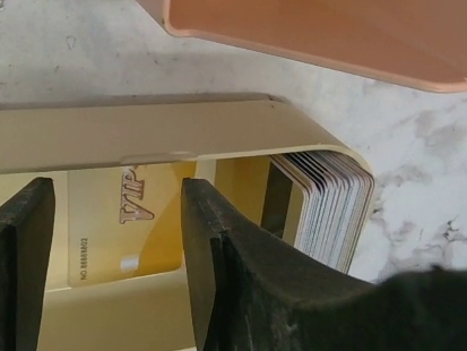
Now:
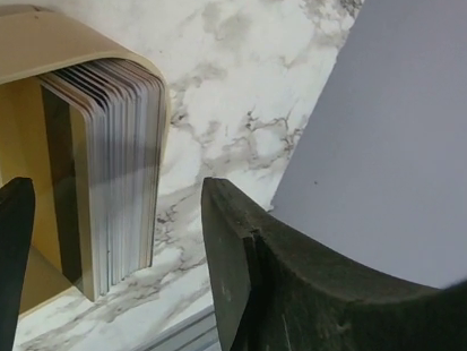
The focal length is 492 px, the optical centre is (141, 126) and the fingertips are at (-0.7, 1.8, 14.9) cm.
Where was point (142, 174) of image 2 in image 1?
[338, 256]
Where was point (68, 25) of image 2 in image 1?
[296, 116]
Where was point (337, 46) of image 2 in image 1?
out of view
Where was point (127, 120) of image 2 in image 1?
[336, 206]
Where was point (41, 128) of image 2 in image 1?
[261, 196]
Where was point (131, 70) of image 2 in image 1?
[348, 165]
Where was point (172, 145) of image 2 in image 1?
[363, 235]
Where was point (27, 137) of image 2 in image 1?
[240, 200]
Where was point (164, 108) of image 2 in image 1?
[369, 202]
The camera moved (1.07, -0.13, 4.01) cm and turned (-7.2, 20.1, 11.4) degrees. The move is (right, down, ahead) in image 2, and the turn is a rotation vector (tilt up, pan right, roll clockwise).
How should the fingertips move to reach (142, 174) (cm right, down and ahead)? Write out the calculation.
Match in image 1: (338, 256)
Lens distortion: small
Corrected for the turn = (338, 256) rotated by (7.2, -20.1, -11.4) degrees = (168, 163)
Disparity in x = 168 − 142 = 26 px
Pixels from centre = 168 − 141 = 27 px
Depth = (focal length × move right − pixels from centre × move ahead) ÷ disparity = (492 × 1.07 − 27 × 4.01) ÷ 26 = (526.44 − 108.27) ÷ 26 = 418.17 ÷ 26 = 16.1 cm
Right of the camera = (x − centre x) × depth ÷ focal length = (142 − 141) × 16.1 ÷ 492 = 0.0 cm
Down from the camera = (y − centre y) × depth ÷ focal length = (174 − 126) × 16.1 ÷ 492 = 1.6 cm
From the fingertips = (right, down, depth) − fingertips = (0.0, 1.6, 16.1) − (-0.7, 1.8, 14.9) = (0.7, -0.2, 1.2) cm
Would closing now pinch that exact spot? maybe
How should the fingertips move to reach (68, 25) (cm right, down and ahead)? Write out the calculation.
Match in image 1: (296, 116)
Lens distortion: small
Corrected for the turn = (296, 116) rotated by (7.2, -20.1, -11.4) degrees = (109, 43)
Disparity in x = 109 − 68 = 41 px
Pixels from centre = 109 − 141 = -32 px
Depth = (focal length × move right − pixels from centre × move ahead) ÷ disparity = (492 × 1.07 − (-32) × 4.01) ÷ 41 = (526.44 − (-128.32)) ÷ 41 = 654.76 ÷ 41 = 16.0 cm
Right of the camera = (x − centre x) × depth ÷ focal length = (68 − 141) × 16.0 ÷ 492 = -2.4 cm
Down from the camera = (y − centre y) × depth ÷ focal length = (25 − 126) × 16.0 ÷ 492 = -3.3 cm
From the fingertips = (right, down, depth) − fingertips = (-2.4, -3.3, 16.0) − (-0.7, 1.8, 14.9) = (-1.7, -5.1, 1.1) cm
Would closing now pinch that exact spot? no
